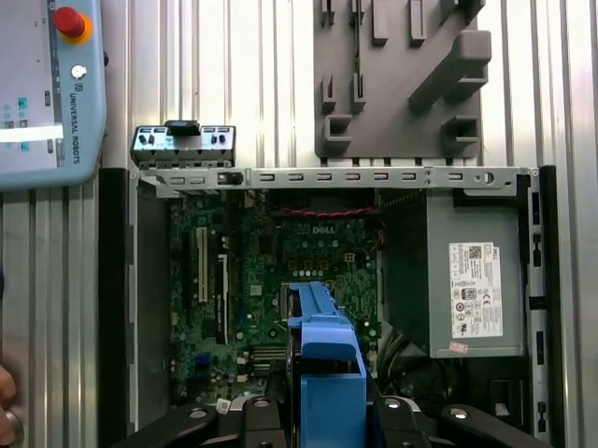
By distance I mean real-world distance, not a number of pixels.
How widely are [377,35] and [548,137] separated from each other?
10.13 inches

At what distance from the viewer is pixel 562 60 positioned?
0.475 metres

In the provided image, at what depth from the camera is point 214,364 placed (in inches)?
16.81

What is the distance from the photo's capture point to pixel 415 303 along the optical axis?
33.4cm

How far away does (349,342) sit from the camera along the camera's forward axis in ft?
0.387

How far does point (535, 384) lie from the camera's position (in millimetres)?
291

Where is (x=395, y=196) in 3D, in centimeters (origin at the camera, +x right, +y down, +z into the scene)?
(10.0, -3.4, 38.5)

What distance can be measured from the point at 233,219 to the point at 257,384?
0.192 metres

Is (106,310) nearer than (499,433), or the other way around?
(499,433)

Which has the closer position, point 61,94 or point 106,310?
point 106,310

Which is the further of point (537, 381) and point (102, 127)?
point (102, 127)

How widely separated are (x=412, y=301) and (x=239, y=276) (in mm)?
187

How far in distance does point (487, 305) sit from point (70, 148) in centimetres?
45.1

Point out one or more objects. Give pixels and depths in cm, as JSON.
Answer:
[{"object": "blue caddy", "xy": [326, 363], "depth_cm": 12.1}, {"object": "motherboard", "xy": [261, 270], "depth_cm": 43.4}, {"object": "grey power supply", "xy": [471, 280], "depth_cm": 30.2}, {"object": "teach pendant", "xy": [47, 84], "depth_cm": 41.5}]

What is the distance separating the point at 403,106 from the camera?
45.6 centimetres

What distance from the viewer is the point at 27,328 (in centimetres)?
44.2

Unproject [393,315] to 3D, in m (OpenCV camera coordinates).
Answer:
(0.104, 0.095, 0.407)

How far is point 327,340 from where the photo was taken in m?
0.118
